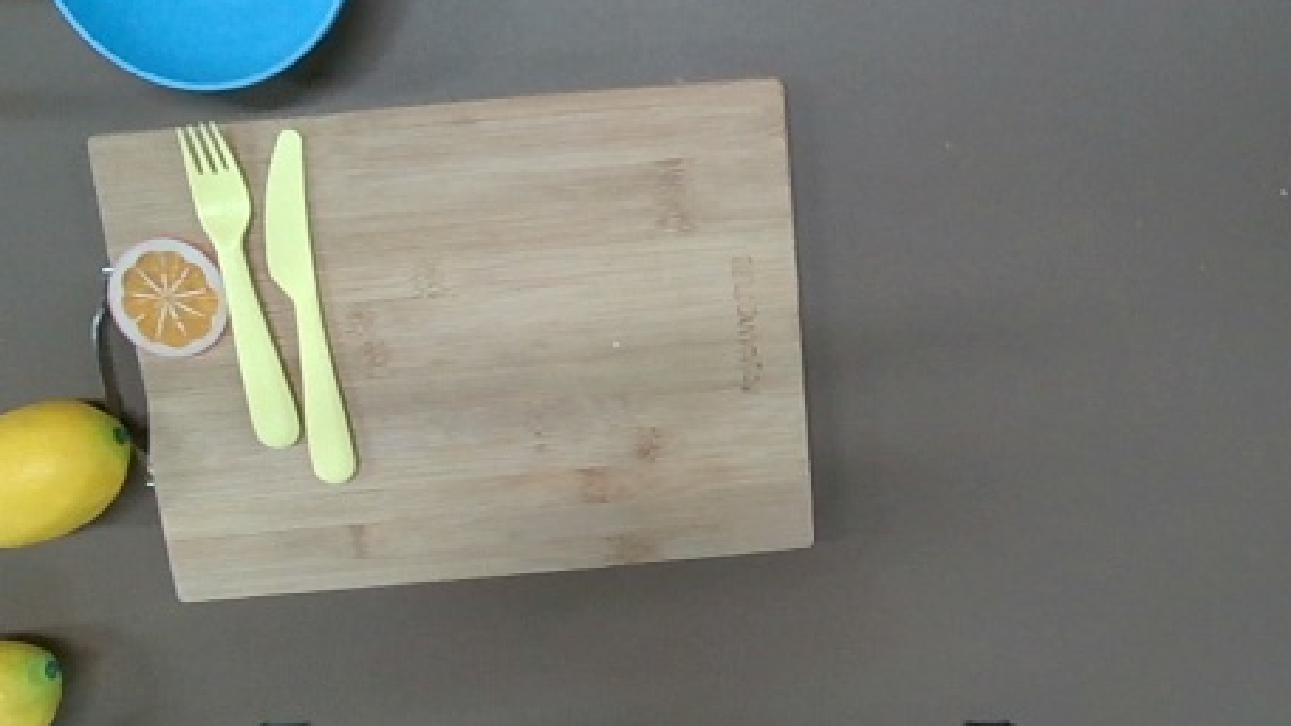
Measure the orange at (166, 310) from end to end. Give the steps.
Actual size ≈ 5.6 cm
Edge pixels: (166, 238), (166, 354)
Size in the image = 354 - 238 = 116 px
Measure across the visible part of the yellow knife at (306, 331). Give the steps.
Actual size ≈ 16.5 cm
Edge pixels: (274, 144), (332, 481)
Size in the image = sqrt((332 - 274)^2 + (481 - 144)^2) = 342 px
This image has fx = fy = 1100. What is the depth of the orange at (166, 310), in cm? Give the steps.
Depth = focal length * actual size / size in the image = 1100 * 5.6 / 116 = 53.1 cm
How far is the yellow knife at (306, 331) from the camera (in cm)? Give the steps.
Depth = focal length * actual size / size in the image = 1100 * 16.5 / 342 = 53.1 cm
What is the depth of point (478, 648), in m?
0.582
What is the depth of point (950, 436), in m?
0.569
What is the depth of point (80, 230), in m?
0.531
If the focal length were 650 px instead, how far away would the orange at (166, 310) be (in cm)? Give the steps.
Depth = focal length * actual size / size in the image = 650 * 5.6 / 116 = 31.4 cm
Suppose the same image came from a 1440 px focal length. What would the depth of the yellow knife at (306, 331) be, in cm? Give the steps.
Depth = focal length * actual size / size in the image = 1440 * 16.5 / 342 = 69.5 cm
